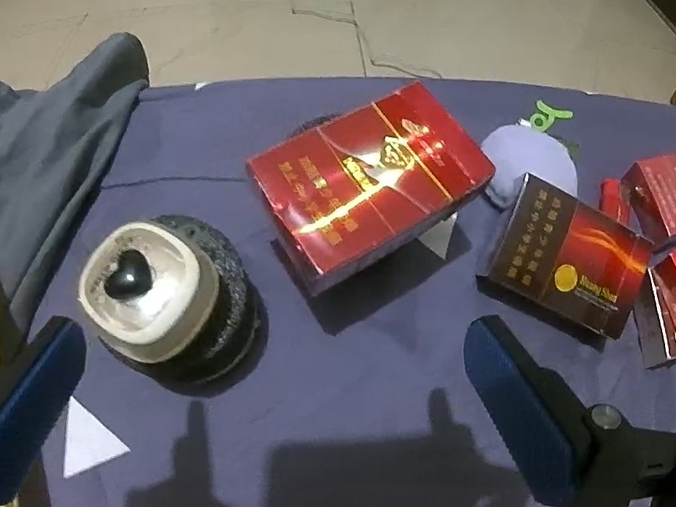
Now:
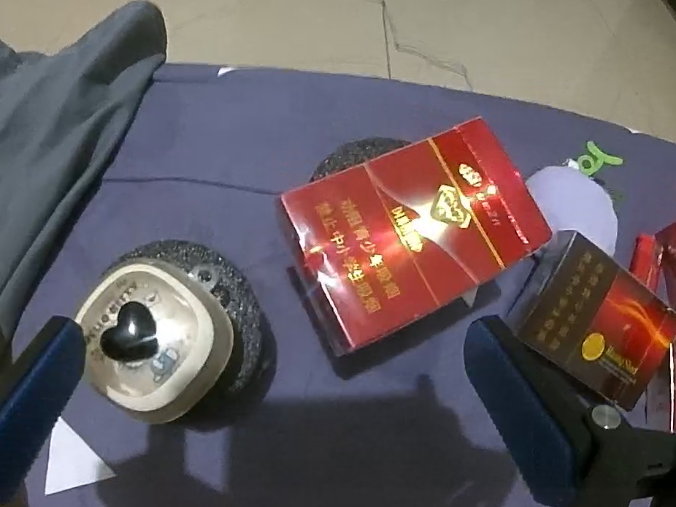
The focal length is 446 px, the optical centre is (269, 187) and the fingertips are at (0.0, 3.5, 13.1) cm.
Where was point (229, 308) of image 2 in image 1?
[215, 263]
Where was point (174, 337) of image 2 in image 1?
[165, 278]
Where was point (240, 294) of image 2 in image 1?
[225, 253]
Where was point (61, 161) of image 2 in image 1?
[62, 174]
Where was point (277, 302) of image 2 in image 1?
[266, 276]
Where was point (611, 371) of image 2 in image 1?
[589, 300]
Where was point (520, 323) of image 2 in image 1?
[490, 264]
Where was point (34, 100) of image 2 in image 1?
[34, 126]
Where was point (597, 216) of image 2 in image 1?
[554, 165]
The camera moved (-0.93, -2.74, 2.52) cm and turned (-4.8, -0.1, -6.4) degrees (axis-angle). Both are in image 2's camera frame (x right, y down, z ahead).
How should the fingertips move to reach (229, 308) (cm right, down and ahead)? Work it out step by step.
Match in image 1: (215, 263)
Lens distortion: small
With the camera's turn undone = (215, 263) rotated by (4.8, 0.1, 6.4) degrees = (210, 219)
Disparity in y = 219 - 308 = -89 px
Pixels from centre = 219 - 187 = 32 px
Depth = (focal length * move down - pixels from centre * move ahead) / disparity = (446 * (-2.74) - 32 * 2.52) / (-89) = (-1222.04 - 80.64) / (-89) = -1302.68 / (-89) = 14.6 cm
Right of the camera = (x - centre x) * depth / focal length = (229 - 269) * 14.6 / 446 = -1.3 cm
Down from the camera = (y - centre y) * depth / focal length = (308 - 187) * 14.6 / 446 = 4.0 cm
From the fingertips = (right, down, depth) - fingertips = (-1.3, 4.0, 14.6) - (0.0, 3.5, 13.1) = (-1.3, 0.5, 1.5) cm
Between the fingers? maybe
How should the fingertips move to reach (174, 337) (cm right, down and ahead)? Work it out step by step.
Match in image 1: (165, 278)
Lens distortion: small
With the camera's turn undone = (165, 278) rotated by (4.8, 0.1, 6.4) degrees = (160, 228)
Disparity in y = 228 - 337 = -109 px
Pixels from centre = 228 - 187 = 41 px
Depth = (focal length * move down - pixels from centre * move ahead) / disparity = (446 * (-2.74) - 41 * 2.52) / (-109) = (-1222.04 - 103.32) / (-109) = -1325.36 / (-109) = 12.2 cm
Right of the camera ~ -2.7 cm
Down from the camera ~ 4.3 cm
From the fingertips = (right, down, depth) - fingertips = (-2.7, 4.3, 12.2) - (0.0, 3.5, 13.1) = (-2.7, 0.8, -0.9) cm
Between the fingers? maybe
